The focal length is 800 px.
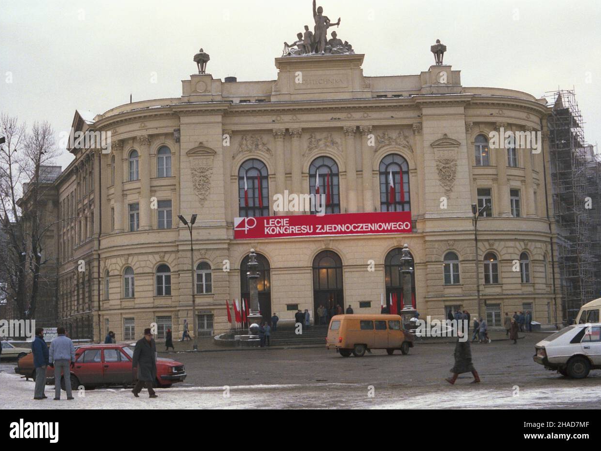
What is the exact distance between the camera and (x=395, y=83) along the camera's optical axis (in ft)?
185

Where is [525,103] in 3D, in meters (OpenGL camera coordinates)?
(16.17, 8.78, -57.44)

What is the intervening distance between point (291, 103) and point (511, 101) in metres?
15.6

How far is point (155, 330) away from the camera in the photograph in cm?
5467

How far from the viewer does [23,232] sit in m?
58.8

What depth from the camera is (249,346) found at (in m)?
45.9

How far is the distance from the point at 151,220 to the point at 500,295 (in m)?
24.8

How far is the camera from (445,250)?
54.3 m

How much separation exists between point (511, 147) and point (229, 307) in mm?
23146

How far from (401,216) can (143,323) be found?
19351mm

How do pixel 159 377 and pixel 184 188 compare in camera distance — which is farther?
pixel 184 188

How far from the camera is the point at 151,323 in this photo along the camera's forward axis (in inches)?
2177

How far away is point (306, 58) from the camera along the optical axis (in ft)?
182

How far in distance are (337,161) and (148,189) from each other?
1345 cm

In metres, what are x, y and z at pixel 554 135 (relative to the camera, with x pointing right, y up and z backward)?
(19.82, 6.97, -62.38)

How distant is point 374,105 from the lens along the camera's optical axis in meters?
55.5

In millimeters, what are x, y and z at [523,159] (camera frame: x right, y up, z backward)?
(15979, 4731, -57496)

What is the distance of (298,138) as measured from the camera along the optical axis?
2204 inches

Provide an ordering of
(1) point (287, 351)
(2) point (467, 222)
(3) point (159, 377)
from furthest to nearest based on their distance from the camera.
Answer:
(2) point (467, 222) → (1) point (287, 351) → (3) point (159, 377)

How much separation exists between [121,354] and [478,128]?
125 feet
